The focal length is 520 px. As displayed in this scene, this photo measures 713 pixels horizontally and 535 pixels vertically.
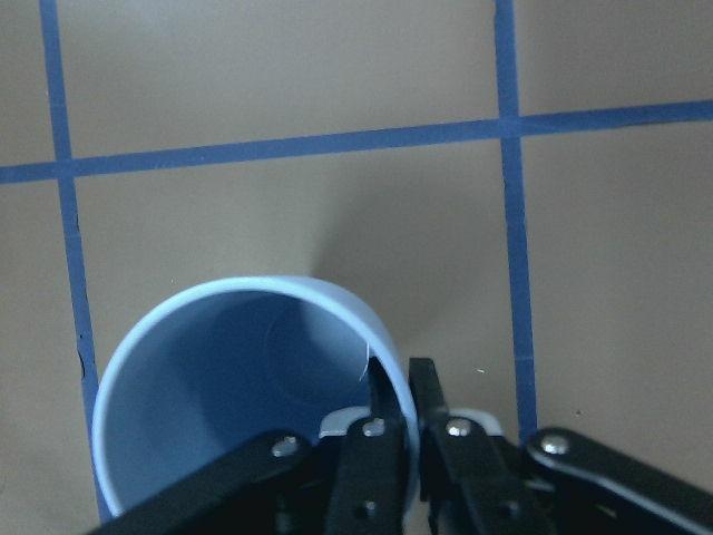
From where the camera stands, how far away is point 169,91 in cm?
27.3

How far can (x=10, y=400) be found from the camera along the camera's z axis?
0.300 meters

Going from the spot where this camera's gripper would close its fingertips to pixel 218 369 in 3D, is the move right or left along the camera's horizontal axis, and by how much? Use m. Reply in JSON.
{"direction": "left", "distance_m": 0.066}

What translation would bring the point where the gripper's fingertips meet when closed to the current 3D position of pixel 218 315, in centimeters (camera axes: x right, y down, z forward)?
(-6.4, -2.1, 2.8)

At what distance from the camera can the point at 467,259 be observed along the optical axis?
26.4 centimetres

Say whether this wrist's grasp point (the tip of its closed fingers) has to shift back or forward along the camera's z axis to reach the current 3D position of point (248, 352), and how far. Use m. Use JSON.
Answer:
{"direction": "forward", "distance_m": 0.057}

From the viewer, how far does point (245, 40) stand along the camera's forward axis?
266 mm

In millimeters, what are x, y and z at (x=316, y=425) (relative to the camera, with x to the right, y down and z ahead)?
(-21, 70, 229)

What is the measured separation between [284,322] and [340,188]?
0.252ft

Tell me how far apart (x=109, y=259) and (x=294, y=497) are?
0.242 meters

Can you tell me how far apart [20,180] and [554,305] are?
0.965 feet

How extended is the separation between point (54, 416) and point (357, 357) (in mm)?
190

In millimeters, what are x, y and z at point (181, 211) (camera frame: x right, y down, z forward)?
(-98, -29, 278)

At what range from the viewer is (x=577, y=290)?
260 mm

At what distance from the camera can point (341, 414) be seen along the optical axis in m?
0.129

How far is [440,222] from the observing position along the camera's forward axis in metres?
0.264

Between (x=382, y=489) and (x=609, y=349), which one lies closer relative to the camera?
(x=382, y=489)

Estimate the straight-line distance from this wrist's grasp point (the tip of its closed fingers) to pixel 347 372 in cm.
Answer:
8.3

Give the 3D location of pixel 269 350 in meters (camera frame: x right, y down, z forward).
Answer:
(-0.043, 0.038, 0.233)

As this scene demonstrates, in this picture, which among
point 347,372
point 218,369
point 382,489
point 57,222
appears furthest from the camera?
point 57,222

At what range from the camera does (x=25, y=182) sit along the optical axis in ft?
0.940

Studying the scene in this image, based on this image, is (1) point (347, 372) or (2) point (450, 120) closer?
(1) point (347, 372)

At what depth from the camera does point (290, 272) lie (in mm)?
275

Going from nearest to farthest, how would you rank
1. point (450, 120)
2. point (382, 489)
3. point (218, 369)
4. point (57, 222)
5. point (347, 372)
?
point (382, 489), point (218, 369), point (347, 372), point (450, 120), point (57, 222)

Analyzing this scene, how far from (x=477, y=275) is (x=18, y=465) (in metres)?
0.286

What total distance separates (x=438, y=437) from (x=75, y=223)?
25.3 cm

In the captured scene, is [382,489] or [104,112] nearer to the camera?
[382,489]
